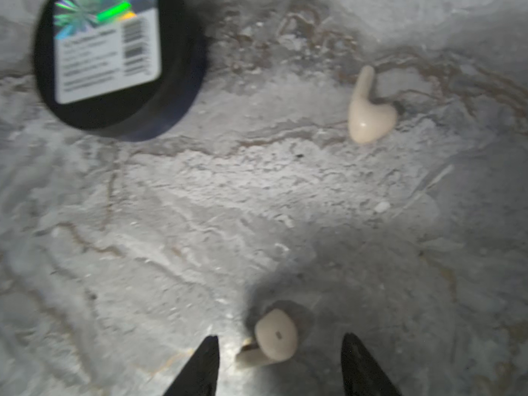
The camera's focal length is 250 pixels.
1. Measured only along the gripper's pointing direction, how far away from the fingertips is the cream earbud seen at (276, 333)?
0.6 cm.
